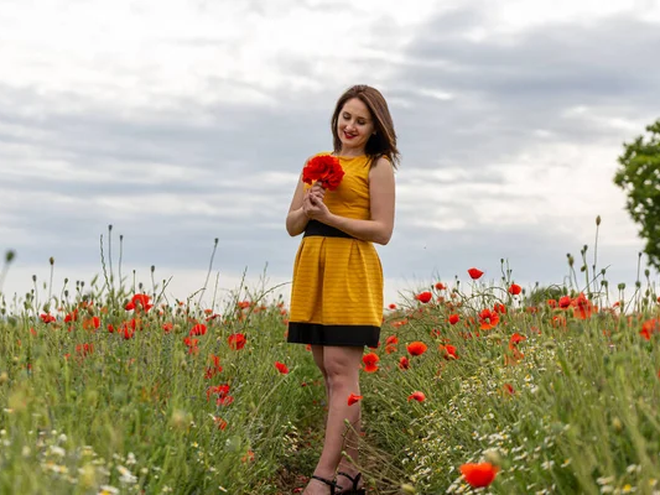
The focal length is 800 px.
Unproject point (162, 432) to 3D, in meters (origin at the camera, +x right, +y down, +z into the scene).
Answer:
(-0.79, 0.87, 3.81)

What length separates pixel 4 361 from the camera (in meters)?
4.81

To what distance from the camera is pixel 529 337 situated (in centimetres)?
589

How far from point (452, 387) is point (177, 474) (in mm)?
2086

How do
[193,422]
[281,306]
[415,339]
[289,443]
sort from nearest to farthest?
[193,422]
[289,443]
[415,339]
[281,306]

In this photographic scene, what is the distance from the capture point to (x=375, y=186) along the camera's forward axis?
5.04 metres

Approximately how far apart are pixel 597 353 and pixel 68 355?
9.65ft

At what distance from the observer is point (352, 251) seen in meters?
5.01

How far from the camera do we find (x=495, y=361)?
489 centimetres

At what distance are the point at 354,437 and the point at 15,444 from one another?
280 cm

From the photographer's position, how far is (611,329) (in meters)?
4.73

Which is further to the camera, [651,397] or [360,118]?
[360,118]

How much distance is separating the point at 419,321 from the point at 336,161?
3186 millimetres

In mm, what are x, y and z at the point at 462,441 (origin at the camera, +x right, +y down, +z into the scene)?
(735, 1075, 4454)

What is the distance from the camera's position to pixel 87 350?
4929 millimetres

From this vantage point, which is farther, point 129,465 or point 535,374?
point 535,374

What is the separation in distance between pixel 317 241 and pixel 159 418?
5.16ft

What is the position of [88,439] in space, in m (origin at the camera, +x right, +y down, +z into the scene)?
(-1.06, 0.84, 3.54)

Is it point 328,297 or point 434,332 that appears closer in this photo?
point 328,297

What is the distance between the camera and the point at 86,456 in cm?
294

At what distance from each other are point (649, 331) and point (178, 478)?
2456 mm

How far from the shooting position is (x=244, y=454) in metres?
4.19

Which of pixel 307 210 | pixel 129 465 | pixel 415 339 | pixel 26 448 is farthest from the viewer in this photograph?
pixel 415 339
